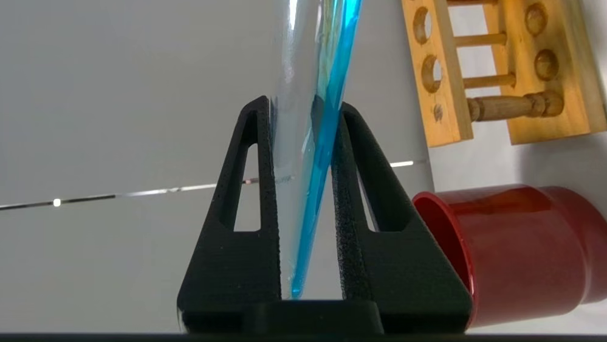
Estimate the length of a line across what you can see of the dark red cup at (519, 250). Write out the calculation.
Physical size ≈ 7.4 cm
Opposite edges: (510, 186), (530, 318)
Size in pixels = √((530 - 510)² + (318 - 186)²) = 134 px
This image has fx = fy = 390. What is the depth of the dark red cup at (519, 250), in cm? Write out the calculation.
Distance = focal length · physical size / size in pixels = 390 · 7.4 / 134 = 21.5 cm
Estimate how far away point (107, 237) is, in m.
0.42
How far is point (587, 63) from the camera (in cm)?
21.7
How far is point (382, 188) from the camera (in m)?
0.09
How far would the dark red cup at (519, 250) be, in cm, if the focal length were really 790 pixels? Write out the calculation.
Distance = focal length · physical size / size in pixels = 790 · 7.4 / 134 = 43.6 cm
